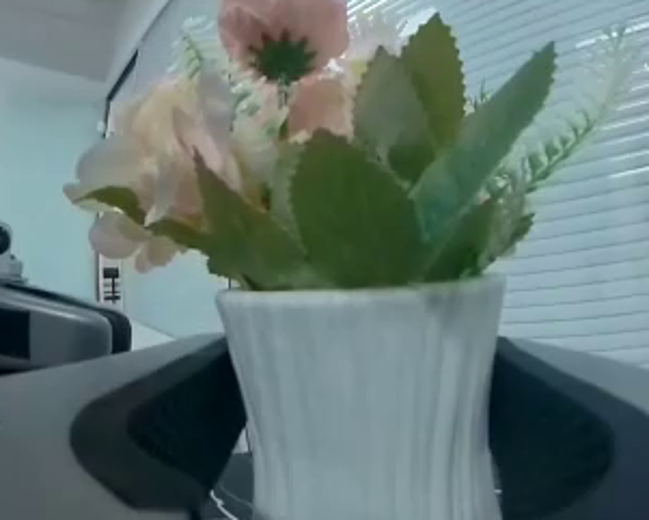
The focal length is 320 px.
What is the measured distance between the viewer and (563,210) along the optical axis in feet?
1.196

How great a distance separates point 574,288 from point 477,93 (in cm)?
31.7

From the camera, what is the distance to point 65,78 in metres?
2.038

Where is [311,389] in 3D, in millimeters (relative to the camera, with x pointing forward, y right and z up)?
(65, -3, -25)

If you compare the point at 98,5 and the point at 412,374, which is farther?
the point at 98,5

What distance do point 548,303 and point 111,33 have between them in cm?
349.4

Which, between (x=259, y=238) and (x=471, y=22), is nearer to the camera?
(x=259, y=238)

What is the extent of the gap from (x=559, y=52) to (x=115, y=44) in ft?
10.224

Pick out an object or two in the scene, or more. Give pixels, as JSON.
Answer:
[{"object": "flowers", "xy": [311, 147]}, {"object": "white ribbed vase", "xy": [365, 469]}]

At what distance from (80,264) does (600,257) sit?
287.3cm

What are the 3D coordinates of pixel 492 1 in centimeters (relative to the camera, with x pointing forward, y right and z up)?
(37.0, 27.0, 40.4)

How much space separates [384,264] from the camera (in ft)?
0.203

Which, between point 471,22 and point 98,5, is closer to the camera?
point 471,22

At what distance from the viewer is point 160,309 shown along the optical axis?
131.2cm

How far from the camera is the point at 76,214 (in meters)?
2.177

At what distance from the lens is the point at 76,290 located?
87.30 inches

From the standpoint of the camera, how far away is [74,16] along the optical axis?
1.987 m

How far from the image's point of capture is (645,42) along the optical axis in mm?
238
